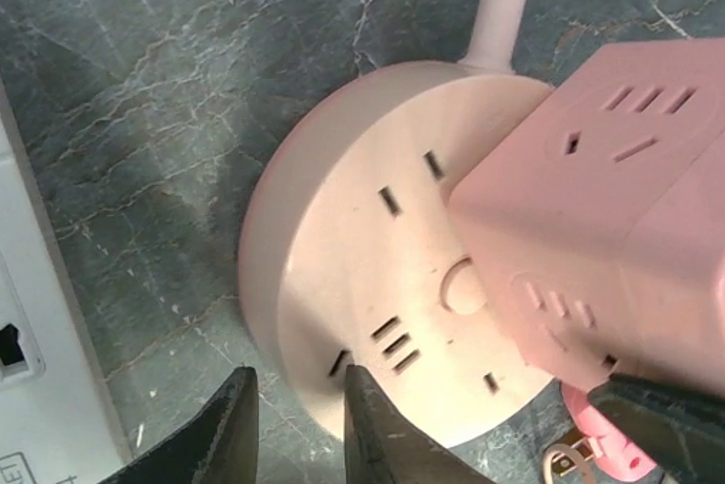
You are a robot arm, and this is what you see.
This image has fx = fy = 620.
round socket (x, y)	column 362, row 287
